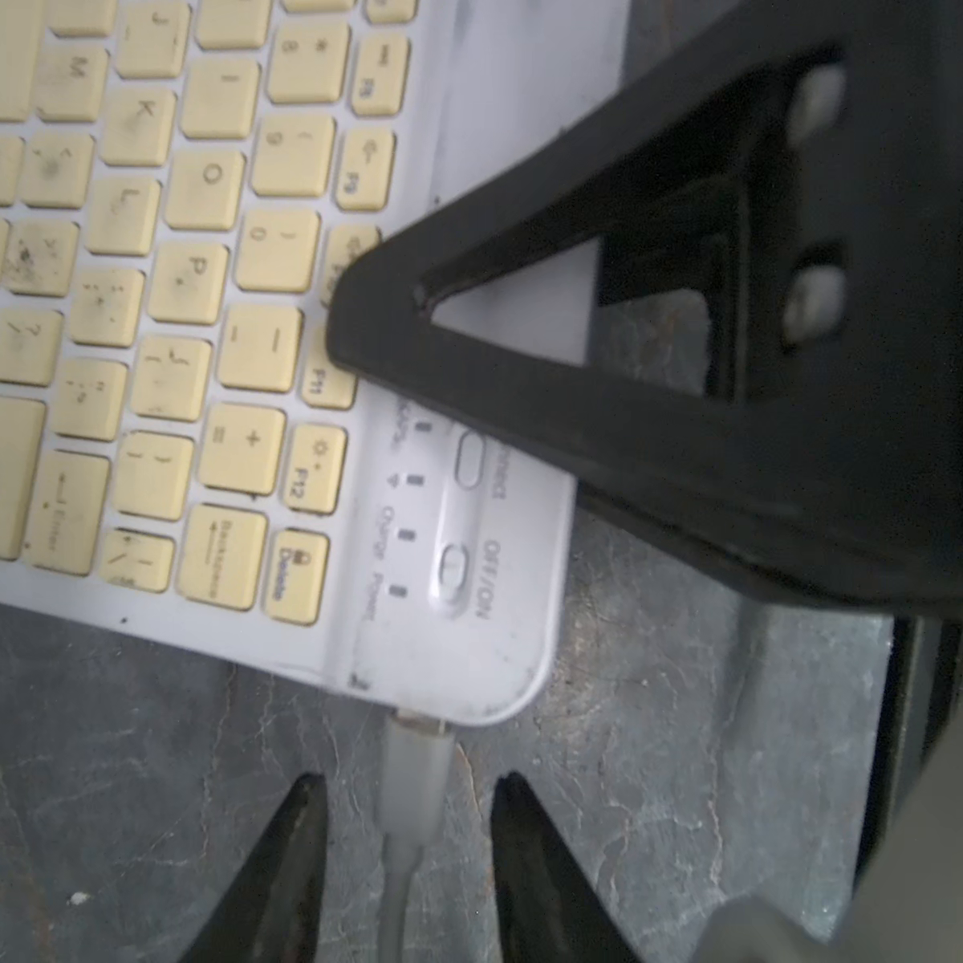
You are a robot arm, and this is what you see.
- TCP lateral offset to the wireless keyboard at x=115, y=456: Left: 52 mm.
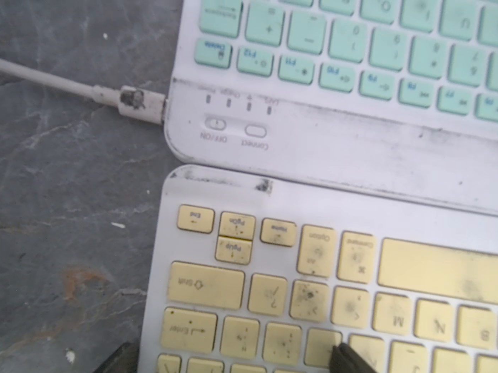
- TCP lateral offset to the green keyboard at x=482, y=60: Right: 100 mm.
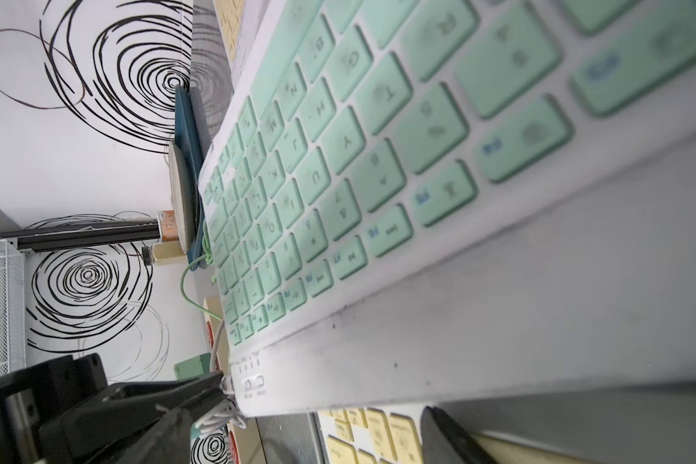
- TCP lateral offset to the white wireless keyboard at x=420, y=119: Right: 26 mm.
